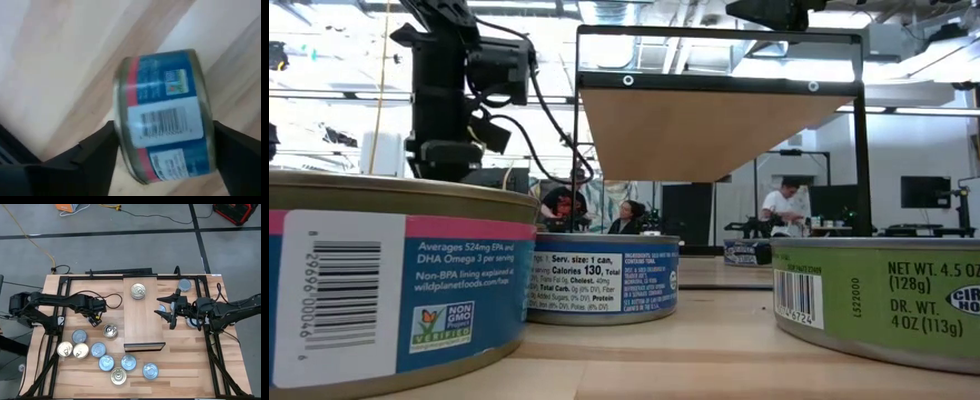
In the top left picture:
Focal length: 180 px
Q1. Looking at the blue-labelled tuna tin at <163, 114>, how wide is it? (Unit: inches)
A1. 1.7 inches

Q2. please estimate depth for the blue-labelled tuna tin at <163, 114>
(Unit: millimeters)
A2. 79 millimeters

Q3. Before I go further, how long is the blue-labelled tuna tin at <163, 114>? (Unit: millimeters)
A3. 65 millimeters

